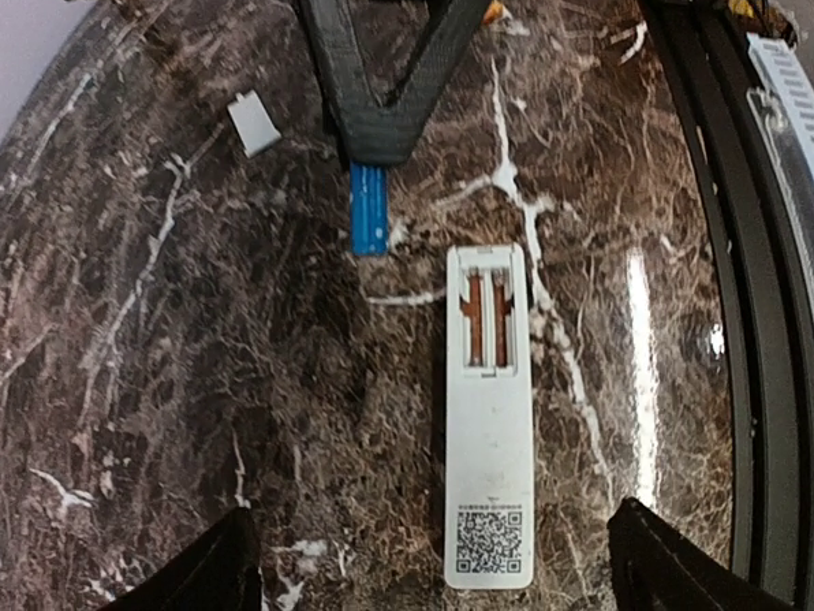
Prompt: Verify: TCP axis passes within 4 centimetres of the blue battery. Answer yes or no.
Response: No.

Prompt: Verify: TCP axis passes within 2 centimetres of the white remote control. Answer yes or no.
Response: No.

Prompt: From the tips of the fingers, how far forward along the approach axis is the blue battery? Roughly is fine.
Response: 6 centimetres.

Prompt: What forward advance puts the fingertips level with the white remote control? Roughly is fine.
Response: 8 centimetres.

